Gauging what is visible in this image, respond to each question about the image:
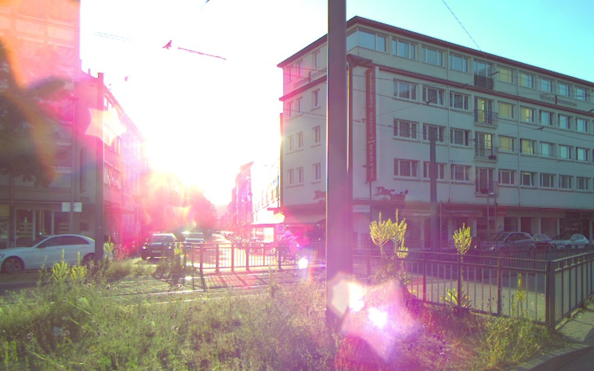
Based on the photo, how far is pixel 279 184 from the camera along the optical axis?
138 ft

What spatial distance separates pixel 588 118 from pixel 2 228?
176 feet

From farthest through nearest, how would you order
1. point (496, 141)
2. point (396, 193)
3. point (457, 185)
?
point (496, 141) → point (457, 185) → point (396, 193)

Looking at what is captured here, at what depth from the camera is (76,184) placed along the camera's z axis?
98.3ft

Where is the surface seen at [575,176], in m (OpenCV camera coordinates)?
(27.60, -0.79, 48.54)

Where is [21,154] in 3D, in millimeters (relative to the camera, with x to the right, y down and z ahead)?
(-13352, -1467, 22305)

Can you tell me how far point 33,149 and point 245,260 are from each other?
12751mm

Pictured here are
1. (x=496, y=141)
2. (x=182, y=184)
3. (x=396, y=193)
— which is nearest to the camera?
(x=396, y=193)

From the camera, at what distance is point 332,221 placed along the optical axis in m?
5.70

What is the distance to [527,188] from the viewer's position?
144 ft

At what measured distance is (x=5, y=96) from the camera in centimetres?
2521

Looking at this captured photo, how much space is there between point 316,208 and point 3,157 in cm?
2067

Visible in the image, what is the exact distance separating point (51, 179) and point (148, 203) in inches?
1345

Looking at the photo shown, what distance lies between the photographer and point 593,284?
11.0 meters

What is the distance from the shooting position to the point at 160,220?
76288 millimetres

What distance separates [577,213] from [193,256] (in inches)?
1825

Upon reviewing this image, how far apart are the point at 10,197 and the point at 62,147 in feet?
14.5

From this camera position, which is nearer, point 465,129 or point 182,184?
point 465,129

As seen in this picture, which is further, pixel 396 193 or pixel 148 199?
pixel 148 199

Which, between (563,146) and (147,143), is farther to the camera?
(147,143)

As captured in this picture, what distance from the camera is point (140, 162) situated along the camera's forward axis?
208 ft

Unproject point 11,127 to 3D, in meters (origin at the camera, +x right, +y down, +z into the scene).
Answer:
(-14.13, -2.76, 22.82)

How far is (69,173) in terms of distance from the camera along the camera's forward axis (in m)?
29.8
